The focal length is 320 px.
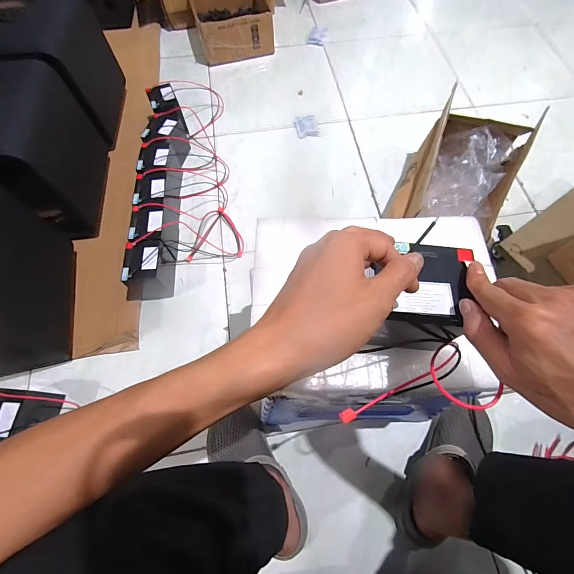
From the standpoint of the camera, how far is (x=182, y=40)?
1.063m

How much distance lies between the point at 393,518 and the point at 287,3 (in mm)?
1584

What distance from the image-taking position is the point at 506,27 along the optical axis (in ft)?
3.347

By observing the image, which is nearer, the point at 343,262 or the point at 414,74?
the point at 343,262

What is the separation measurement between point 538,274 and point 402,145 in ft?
1.593

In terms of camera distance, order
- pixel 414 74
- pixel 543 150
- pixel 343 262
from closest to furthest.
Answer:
pixel 343 262
pixel 543 150
pixel 414 74

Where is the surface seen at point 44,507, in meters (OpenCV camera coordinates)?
(-0.112, 0.102, 0.153)

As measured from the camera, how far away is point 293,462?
58.1 cm

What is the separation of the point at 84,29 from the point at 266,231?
0.756 meters

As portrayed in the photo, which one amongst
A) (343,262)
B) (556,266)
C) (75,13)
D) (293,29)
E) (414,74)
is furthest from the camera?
(293,29)

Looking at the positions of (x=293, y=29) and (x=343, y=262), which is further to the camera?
(x=293, y=29)

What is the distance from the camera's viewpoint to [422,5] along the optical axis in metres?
1.087

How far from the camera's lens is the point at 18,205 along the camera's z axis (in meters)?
0.596

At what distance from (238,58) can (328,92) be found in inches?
12.69

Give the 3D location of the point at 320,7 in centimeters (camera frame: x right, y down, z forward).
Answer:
(12.3, -101.9, 111.6)

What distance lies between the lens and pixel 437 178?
0.694 m

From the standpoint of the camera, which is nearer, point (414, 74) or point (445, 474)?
point (445, 474)

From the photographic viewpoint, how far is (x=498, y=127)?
64.3 cm

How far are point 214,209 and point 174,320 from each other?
0.293m

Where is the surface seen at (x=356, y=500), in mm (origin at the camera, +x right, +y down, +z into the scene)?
(121, 371, 557)

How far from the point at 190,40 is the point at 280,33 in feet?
1.011

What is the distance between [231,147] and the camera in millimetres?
868

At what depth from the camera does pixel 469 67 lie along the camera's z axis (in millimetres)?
972
